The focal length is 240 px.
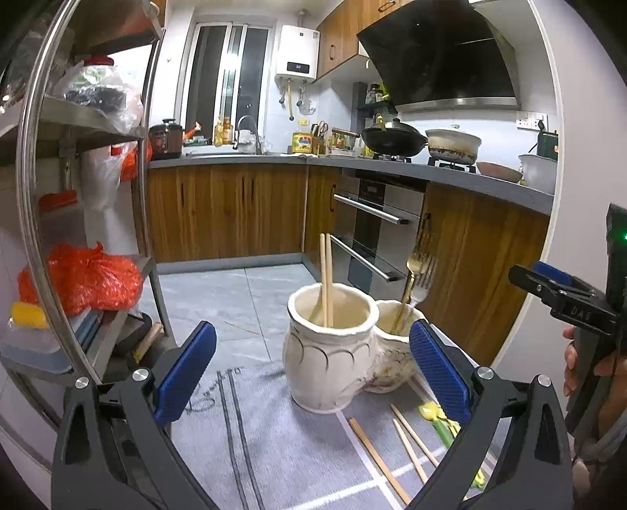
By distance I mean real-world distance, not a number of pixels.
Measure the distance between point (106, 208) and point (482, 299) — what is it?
4.564 ft

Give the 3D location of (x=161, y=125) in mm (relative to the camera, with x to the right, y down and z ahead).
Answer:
(-1011, -892, 1223)

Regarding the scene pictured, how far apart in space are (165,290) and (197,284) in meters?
0.225

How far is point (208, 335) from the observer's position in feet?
0.327

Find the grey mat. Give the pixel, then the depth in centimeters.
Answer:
[274, 431], 21.0 centimeters

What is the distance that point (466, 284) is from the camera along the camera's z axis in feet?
1.787

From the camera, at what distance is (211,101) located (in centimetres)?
170.7

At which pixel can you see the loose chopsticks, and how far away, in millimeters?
(405, 440), 195 millimeters

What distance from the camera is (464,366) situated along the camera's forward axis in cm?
6.9

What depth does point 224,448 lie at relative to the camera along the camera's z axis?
17.9cm

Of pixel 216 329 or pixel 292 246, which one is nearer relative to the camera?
pixel 216 329

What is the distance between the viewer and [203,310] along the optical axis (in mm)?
1207

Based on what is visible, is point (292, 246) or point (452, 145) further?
point (292, 246)

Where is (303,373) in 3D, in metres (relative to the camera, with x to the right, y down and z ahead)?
(-0.006, 0.107, 0.206)

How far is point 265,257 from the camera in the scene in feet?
5.679

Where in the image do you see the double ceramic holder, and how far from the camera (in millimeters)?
(329, 353), 194 millimeters

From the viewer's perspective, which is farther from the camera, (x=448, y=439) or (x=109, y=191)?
(x=109, y=191)

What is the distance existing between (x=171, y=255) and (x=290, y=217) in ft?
2.903

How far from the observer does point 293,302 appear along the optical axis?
0.224 metres

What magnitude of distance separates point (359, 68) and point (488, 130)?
1027mm
